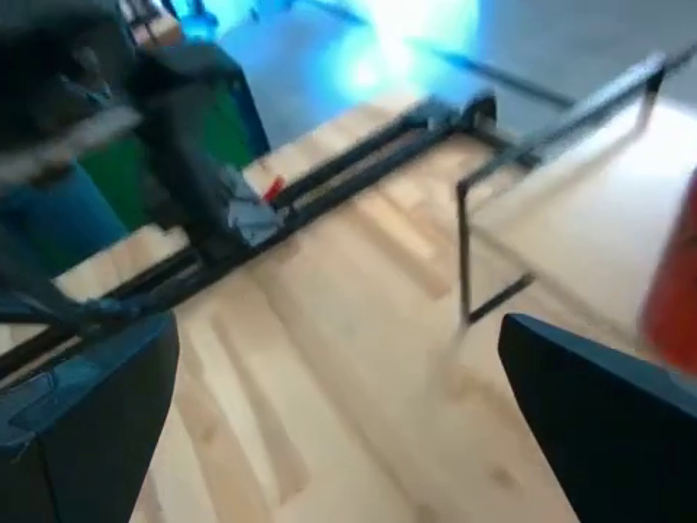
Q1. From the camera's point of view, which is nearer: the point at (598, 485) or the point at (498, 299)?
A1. The point at (598, 485) is the nearer one.

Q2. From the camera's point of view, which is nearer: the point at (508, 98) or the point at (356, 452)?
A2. The point at (356, 452) is the nearer one.

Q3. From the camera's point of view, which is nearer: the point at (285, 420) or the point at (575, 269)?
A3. The point at (575, 269) is the nearer one.

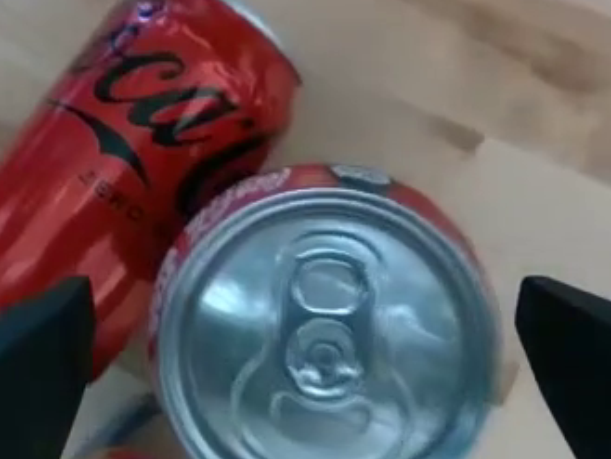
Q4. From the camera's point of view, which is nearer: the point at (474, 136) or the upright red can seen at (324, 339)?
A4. The upright red can seen at (324, 339) is the nearer one.

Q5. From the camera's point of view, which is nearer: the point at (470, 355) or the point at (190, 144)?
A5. The point at (470, 355) is the nearer one.

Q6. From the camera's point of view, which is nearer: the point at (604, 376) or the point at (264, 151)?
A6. The point at (604, 376) is the nearer one.

